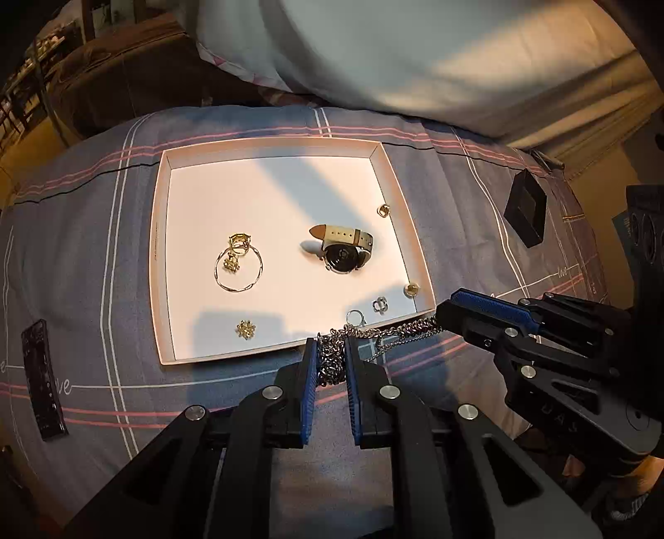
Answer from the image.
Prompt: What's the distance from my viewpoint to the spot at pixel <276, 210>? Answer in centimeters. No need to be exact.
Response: The camera is 29 centimeters from the spot at pixel <276, 210>.

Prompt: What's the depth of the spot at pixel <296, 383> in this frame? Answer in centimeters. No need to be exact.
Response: Somewhere near 9 centimeters.

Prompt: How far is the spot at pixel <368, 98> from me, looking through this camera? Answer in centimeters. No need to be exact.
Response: 36 centimeters from the camera.

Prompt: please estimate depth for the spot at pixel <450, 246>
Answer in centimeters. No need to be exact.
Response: About 35 centimeters.

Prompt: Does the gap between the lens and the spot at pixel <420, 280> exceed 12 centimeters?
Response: yes

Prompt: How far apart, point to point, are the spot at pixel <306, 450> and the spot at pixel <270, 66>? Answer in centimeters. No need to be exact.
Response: Approximately 59 centimeters.

